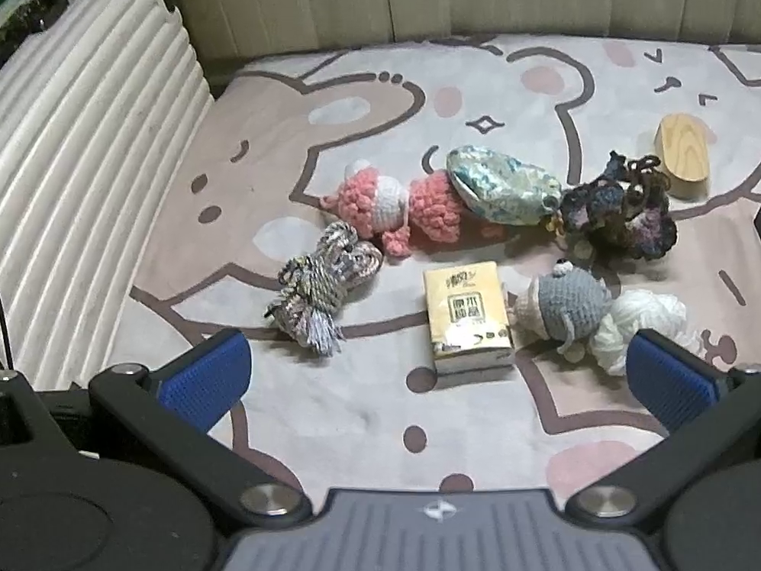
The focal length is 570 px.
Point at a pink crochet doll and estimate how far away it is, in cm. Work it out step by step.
Position in the image: (382, 208)
Opposite edges: (390, 256), (398, 181)
Span in the image = √((398 − 390)² + (256 − 181)²) = 75 px
True span ≈ 6.0 cm
Depth = focal length × true span ÷ span in the image = 570 × 6.0 ÷ 75 = 45.6 cm
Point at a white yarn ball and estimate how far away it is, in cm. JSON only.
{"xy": [636, 311], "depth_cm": 34.5}
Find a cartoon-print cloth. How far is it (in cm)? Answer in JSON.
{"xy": [365, 417], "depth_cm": 36.2}
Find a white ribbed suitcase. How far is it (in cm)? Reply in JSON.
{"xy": [59, 166], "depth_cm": 37.6}
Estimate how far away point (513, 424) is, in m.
0.351
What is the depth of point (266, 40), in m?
0.662
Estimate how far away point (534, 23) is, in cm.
64.0
